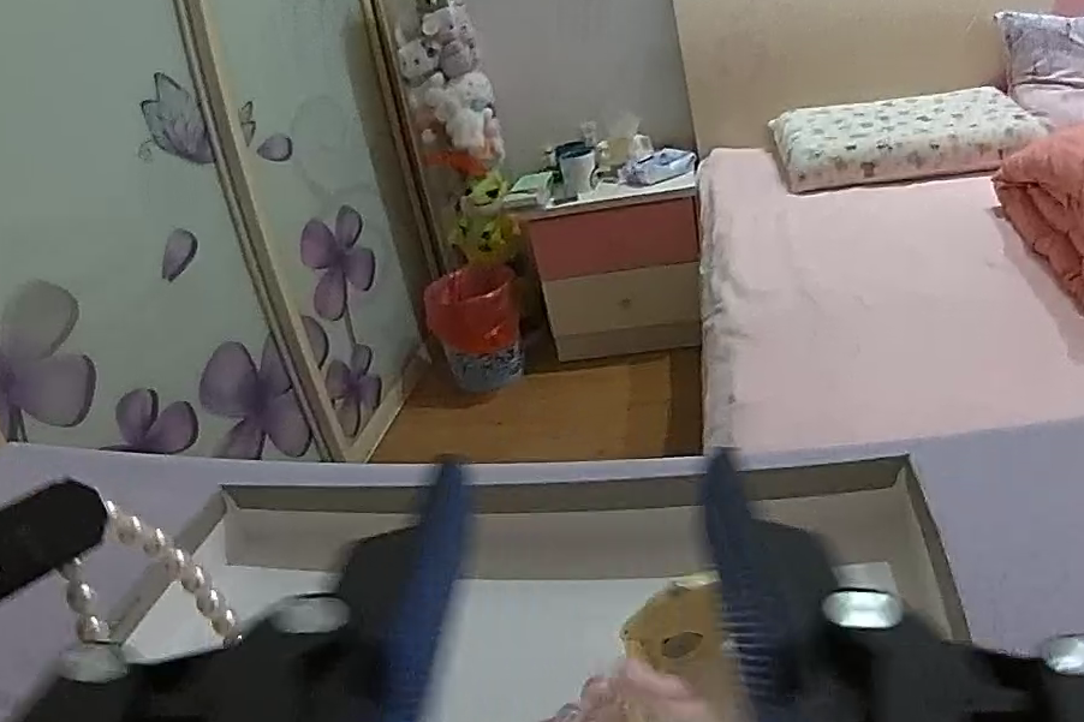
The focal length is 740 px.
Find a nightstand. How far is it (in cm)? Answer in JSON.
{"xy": [618, 256], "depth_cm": 193.3}
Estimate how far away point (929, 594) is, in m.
0.222
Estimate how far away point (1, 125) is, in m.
0.852
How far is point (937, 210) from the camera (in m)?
1.398
